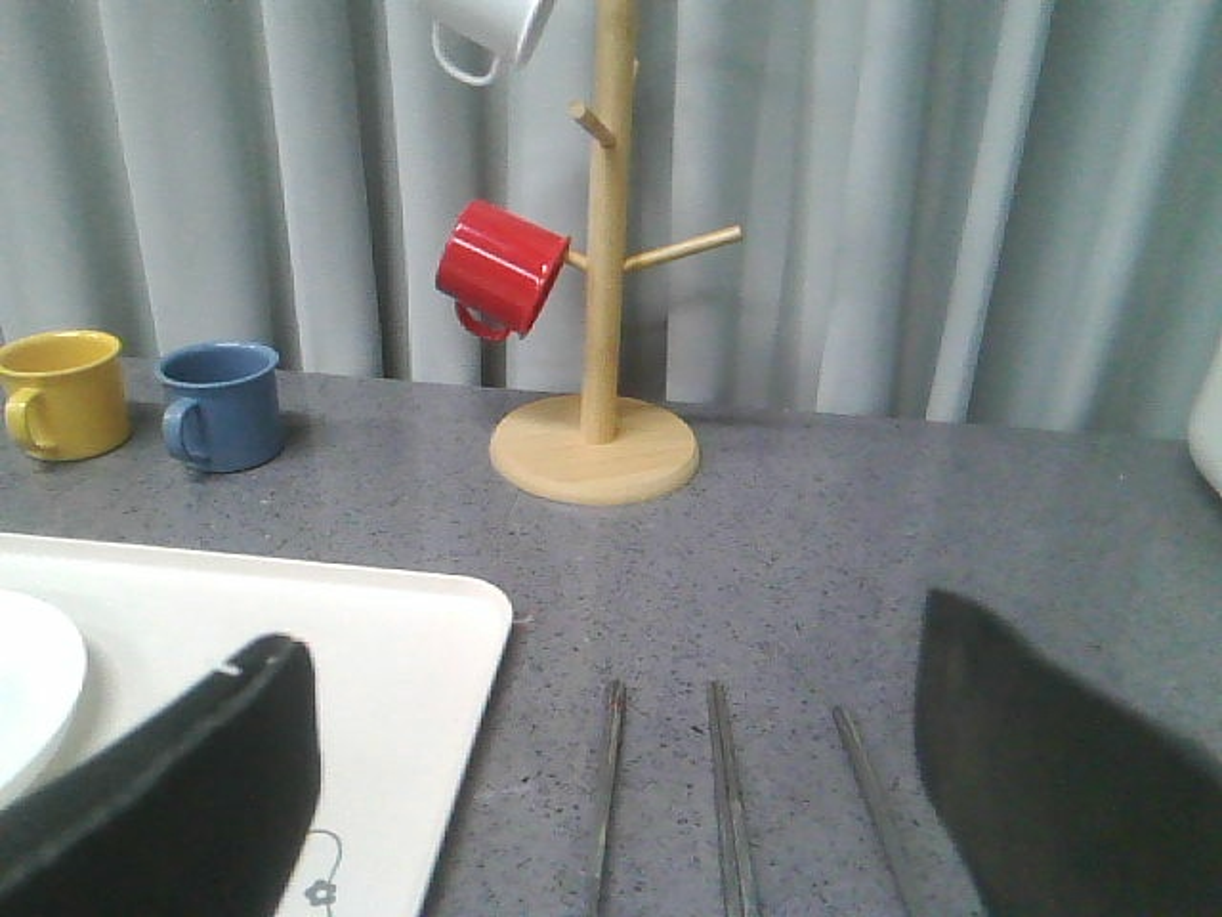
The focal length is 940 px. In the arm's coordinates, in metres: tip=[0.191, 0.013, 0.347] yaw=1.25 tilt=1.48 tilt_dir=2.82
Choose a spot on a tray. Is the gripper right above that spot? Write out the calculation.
Tray: at (405, 644)
Where the gripper would land: below the image
Offset right in the image ≈ -0.111 m
Offset up in the image ≈ 0.294 m
Image right, in the arm's axes = (cos(yaw), sin(yaw)) = (cos(1.25), sin(1.25)) = (0.315, 0.949)
Image up, in the arm's axes = (-sin(yaw), cos(yaw)) = (-0.949, 0.315)
Move = offset right × image right + offset up × image up = -0.111 × (0.315, 0.949) + 0.294 × (-0.949, 0.315) = (-0.314, -0.013) m
Goal = tip + move = (0.191, 0.013) + (-0.314, -0.013) = (-0.123, 0.000) m
Length of the move = √((-0.314)² + (-0.013)²) = 0.314 m
Lined up (within 0.02 m)? 0.314 ≥ 0.02, so no
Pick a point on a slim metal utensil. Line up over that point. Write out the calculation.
Slim metal utensil: at (736, 845)
Where the gripper would land: below the image
Offset right in the image ≈ 0.043 m
Offset up in the image ≈ 0.183 m
Image right, in the arm's axes = (cos(yaw), sin(yaw)) = (cos(1.25), sin(1.25)) = (0.315, 0.949)
Image up, in the arm's axes = (-sin(yaw), cos(yaw)) = (-0.949, 0.315)
Move = offset right × image right + offset up × image up = 0.043 × (0.315, 0.949) + 0.183 × (-0.949, 0.315) = (-0.160, 0.098) m
Goal = tip + move = (0.191, 0.013) + (-0.160, 0.098) = (0.031, 0.111) m
Length of the move = √((-0.160)² + 0.098²) = 0.188 m
Lined up already (within 0.02 m)? 0.188 ≥ 0.02, so no
